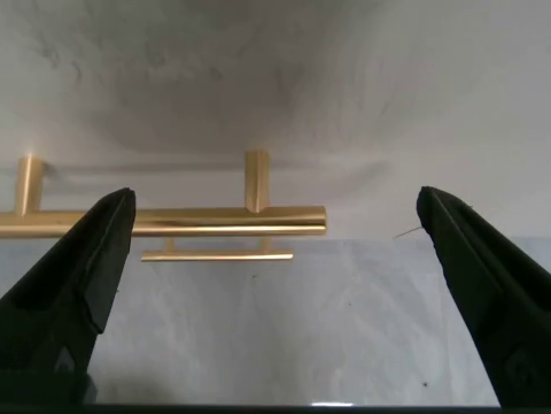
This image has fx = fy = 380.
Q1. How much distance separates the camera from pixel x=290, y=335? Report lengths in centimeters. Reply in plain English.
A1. Pixel x=290, y=335 lies at roughly 55.1 centimeters from the camera.

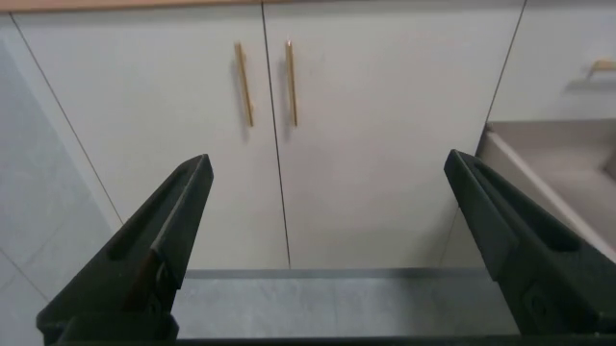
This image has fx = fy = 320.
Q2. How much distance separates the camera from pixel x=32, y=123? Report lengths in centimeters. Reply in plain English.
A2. Pixel x=32, y=123 lies at roughly 56.5 centimeters from the camera.

